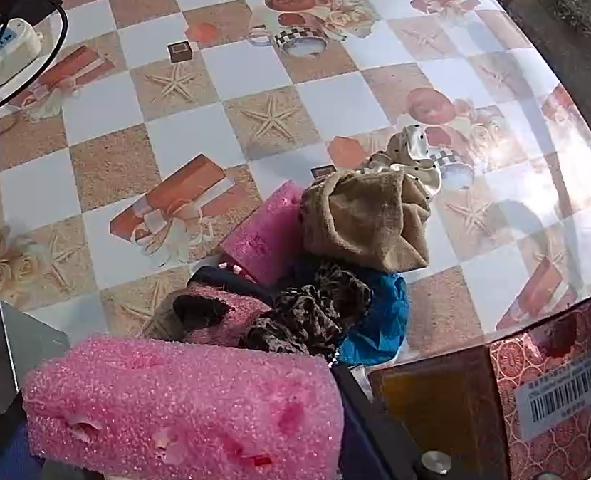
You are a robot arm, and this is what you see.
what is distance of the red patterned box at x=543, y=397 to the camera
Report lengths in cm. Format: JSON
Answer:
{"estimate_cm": 14.8}
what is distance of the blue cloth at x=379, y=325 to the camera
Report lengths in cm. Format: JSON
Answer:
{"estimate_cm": 27.1}
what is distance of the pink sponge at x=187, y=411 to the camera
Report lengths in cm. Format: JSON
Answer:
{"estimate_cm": 8.0}
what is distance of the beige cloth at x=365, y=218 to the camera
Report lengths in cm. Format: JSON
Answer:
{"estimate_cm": 24.9}
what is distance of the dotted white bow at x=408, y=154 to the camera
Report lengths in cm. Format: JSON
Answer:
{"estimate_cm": 29.4}
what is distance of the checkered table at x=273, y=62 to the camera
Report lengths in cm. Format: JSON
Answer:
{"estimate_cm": 37.4}
